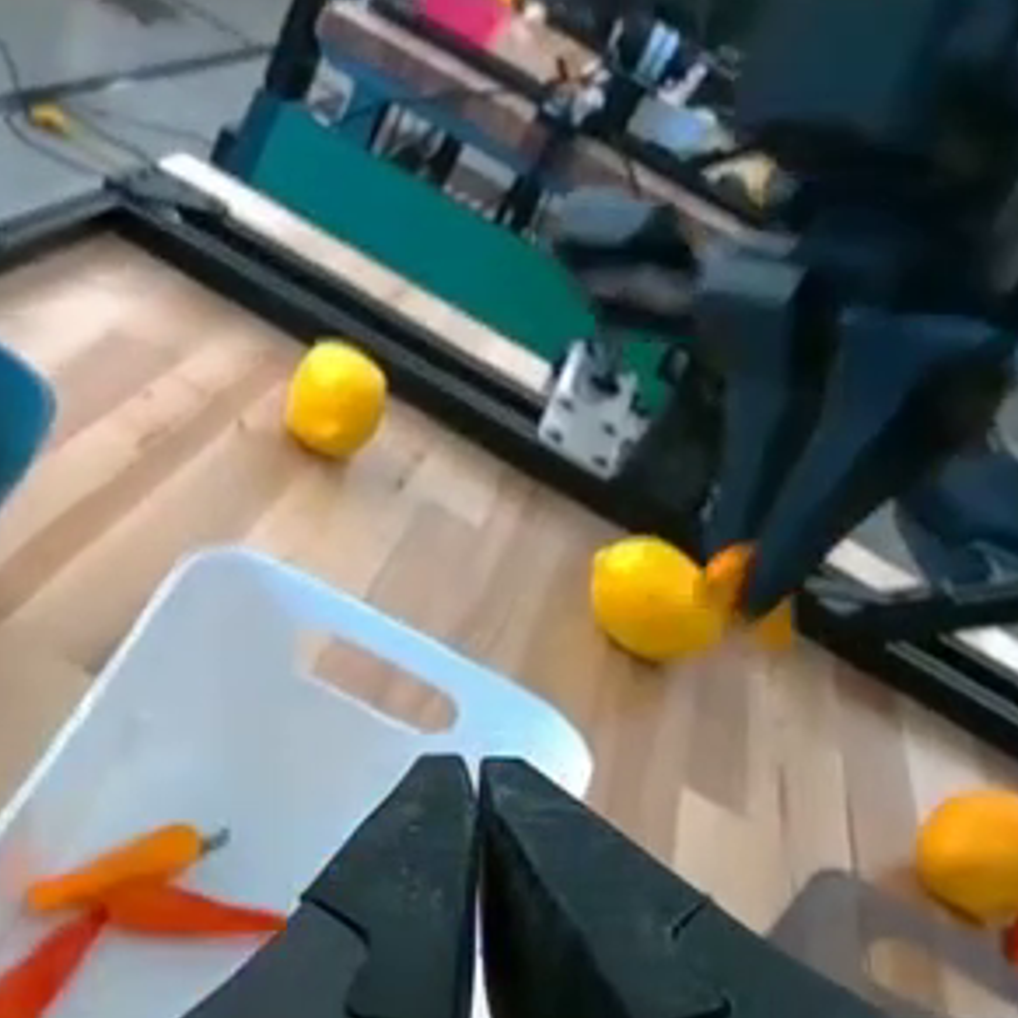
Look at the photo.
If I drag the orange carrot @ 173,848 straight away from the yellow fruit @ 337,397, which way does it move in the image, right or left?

left

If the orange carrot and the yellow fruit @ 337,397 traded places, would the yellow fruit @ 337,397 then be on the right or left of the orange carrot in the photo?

left

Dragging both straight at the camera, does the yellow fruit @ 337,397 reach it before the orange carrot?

no

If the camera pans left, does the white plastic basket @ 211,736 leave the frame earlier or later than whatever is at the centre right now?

later

